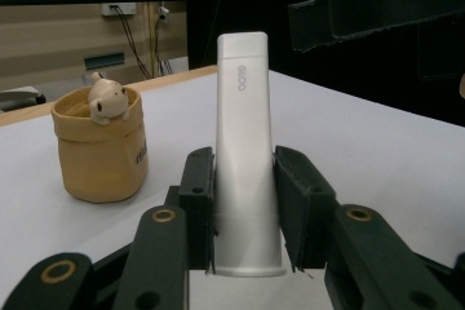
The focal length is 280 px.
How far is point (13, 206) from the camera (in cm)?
23.2
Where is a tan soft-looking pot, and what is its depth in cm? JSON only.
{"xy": [102, 151], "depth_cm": 21.4}
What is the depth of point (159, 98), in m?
0.439
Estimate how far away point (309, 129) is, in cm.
37.2
